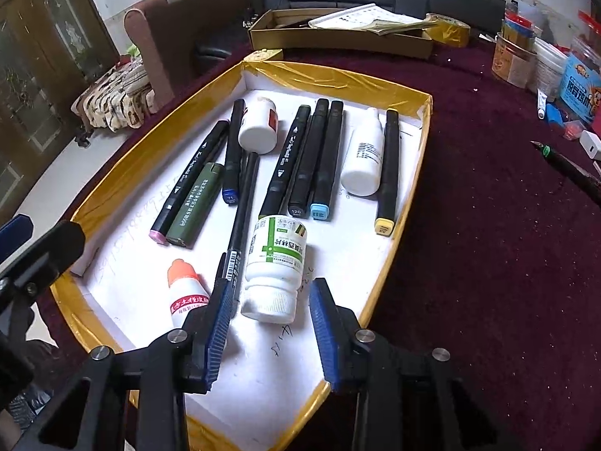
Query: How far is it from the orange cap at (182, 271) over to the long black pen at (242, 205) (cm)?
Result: 6.7 centimeters
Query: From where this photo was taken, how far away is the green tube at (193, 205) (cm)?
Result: 19.8 centimeters
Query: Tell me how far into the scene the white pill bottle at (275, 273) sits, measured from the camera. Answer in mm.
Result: 136 millimeters
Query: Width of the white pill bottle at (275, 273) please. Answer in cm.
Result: 3.3 centimeters
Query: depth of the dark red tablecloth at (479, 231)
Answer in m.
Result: 0.156 meters
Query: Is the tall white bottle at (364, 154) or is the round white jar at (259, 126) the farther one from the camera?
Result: the round white jar
